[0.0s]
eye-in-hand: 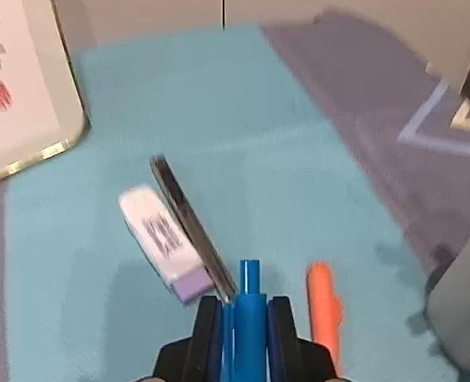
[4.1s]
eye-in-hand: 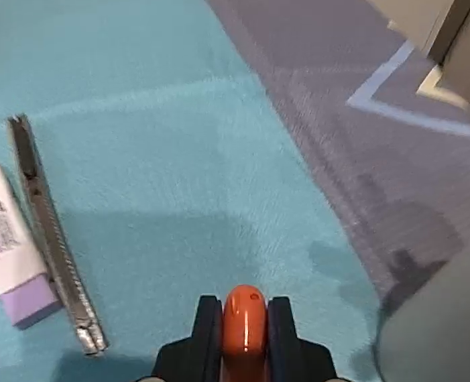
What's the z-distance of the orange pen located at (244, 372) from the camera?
104 millimetres

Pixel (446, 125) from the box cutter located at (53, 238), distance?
238 millimetres

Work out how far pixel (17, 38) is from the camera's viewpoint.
240 millimetres

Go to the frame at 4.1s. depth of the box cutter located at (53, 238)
155 millimetres

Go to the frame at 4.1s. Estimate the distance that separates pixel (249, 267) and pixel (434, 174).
124 millimetres

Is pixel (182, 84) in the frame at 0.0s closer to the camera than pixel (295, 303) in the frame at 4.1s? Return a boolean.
false

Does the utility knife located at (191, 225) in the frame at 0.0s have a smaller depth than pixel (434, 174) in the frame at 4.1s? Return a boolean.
false

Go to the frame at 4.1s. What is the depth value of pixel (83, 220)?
166 millimetres

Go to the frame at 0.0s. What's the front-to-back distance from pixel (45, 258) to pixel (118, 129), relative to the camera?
77 millimetres

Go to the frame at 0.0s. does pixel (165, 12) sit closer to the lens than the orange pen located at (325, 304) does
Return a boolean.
false

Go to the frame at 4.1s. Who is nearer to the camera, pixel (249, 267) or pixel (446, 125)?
pixel (249, 267)

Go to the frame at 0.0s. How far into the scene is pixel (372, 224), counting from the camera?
253 millimetres

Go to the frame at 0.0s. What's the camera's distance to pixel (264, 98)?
338 millimetres

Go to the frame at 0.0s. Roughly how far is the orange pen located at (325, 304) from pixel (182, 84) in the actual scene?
231 millimetres

